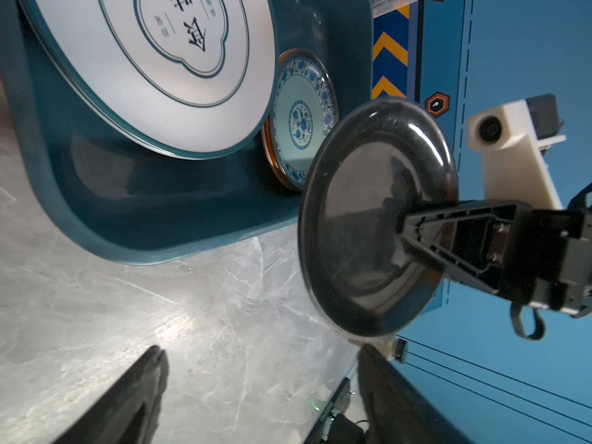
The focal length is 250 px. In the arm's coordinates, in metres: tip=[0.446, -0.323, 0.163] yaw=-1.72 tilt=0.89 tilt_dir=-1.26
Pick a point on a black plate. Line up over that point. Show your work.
Black plate: pixel (349, 215)
Going straight down, the gripper lands at: (117, 274)
Offset right in the image ≈ 0.108 m
Offset up in the image ≈ 0.043 m
Image right, in the arm's axes = (cos(yaw), sin(yaw)) = (cos(-1.72), sin(-1.72)) = (-0.149, -0.989)
Image up, in the arm's axes = (-sin(yaw), cos(yaw)) = (0.989, -0.149)
Move = offset right * image right + offset up * image up = 0.108 * (-0.149, -0.989) + 0.043 * (0.989, -0.149) = (0.026, -0.113) m
New position = tip + move = (0.446, -0.323) + (0.026, -0.113) = (0.472, -0.436) m
Length of the move = sqrt(0.026^2 + (-0.113)^2) = 0.116 m
Already lined up (within 0.02 m)? 0.116 >= 0.02, so no
